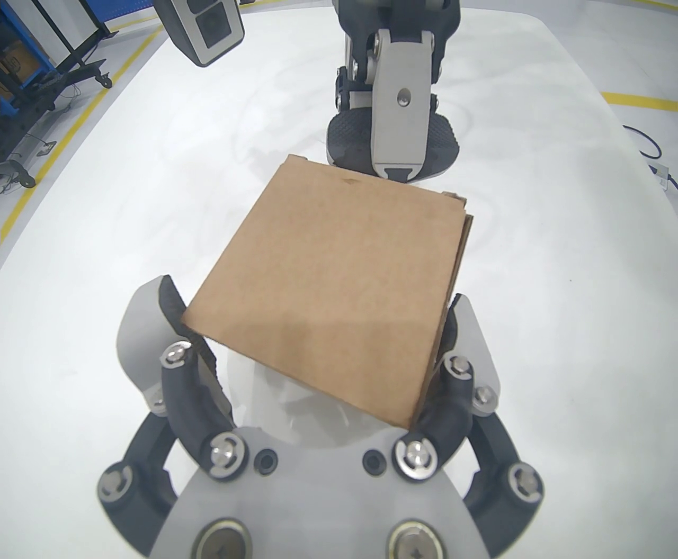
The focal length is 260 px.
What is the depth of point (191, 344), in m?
0.083
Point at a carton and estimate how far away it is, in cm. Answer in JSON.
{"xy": [328, 276], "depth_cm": 9.2}
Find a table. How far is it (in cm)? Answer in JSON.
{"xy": [530, 264], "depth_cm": 17.0}
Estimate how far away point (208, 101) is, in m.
0.288
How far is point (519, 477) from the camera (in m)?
0.061
